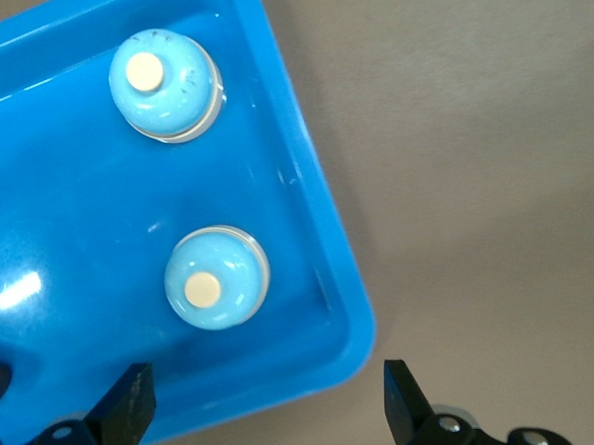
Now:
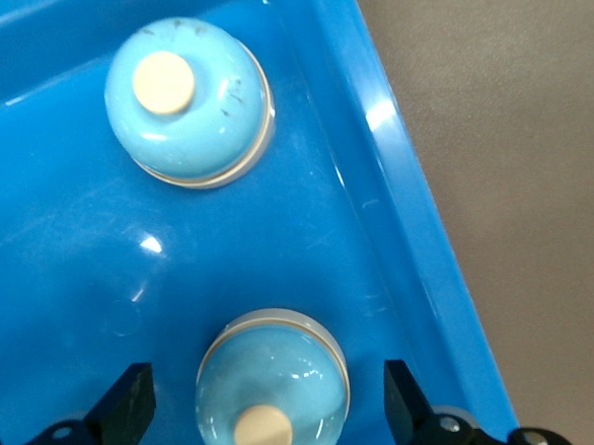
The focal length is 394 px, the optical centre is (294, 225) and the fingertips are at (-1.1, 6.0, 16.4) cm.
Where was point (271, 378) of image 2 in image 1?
[211, 259]
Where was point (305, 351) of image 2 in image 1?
[237, 249]
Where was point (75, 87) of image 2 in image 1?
[87, 72]
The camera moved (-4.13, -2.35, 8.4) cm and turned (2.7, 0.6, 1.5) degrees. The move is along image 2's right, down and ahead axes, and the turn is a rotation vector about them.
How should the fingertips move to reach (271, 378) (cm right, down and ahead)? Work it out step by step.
In image 1: (211, 259)
Lens distortion: small
Corrected for the turn = (211, 259) rotated by (-2.7, -0.6, -1.5) degrees = (207, 280)
Shift in y = 280 - 378 = -98 px
Pixels from centre = 280 - 225 = 55 px
Depth = (focal length * move down - pixels from centre * move ahead) / shift = (394 * (-2.35) - 55 * 8.4) / (-98) = (-925.9 - 462) / (-98) = -1387.9 / (-98) = 14.2 cm
Right of the camera = (x - centre x) * depth / focal length = (271 - 294) * 14.2 / 394 = -0.8 cm
Down from the camera = (y - centre y) * depth / focal length = (378 - 225) * 14.2 / 394 = 5.5 cm
From the fingertips = (right, down, depth) - fingertips = (-0.8, 5.5, 14.2) - (-1.1, 6.0, 16.4) = (0.3, -0.5, -2.2) cm
Between the fingers? yes
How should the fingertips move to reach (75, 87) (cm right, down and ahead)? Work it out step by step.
In image 1: (87, 72)
Lens distortion: small, but the shift is too small to rely on once the turn is undone
Depth by eye: about 17.1 cm
Right of the camera = (x - centre x) * depth / focal length = (75 - 294) * 17.1 / 394 = -9.5 cm
Down from the camera = (y - centre y) * depth / focal length = (87 - 225) * 17.1 / 394 = -6.0 cm
From the fingertips = (right, down, depth) - fingertips = (-9.5, -6.0, 17.1) - (-1.1, 6.0, 16.4) = (-8.4, -12.0, 0.7) cm
Between the fingers? no
